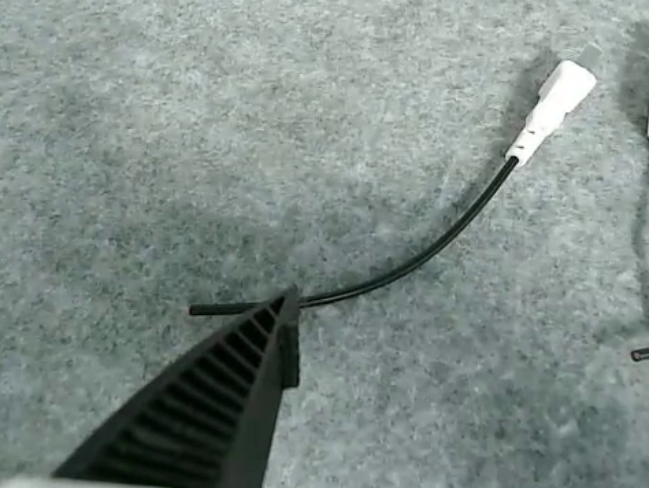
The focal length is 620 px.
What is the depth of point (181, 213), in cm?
21.1
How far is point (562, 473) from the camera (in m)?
0.183
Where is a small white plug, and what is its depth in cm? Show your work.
Position in the image: (571, 82)
Endpoints: (540, 91), (566, 115)
Span in pixels = √((566 − 540)² + (115 − 91)²) = 35 px
Actual span ≈ 1.3 cm
Depth = focal length × actual span ÷ span in pixels = 620 × 1.3 ÷ 35 = 23.0 cm
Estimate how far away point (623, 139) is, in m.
0.231
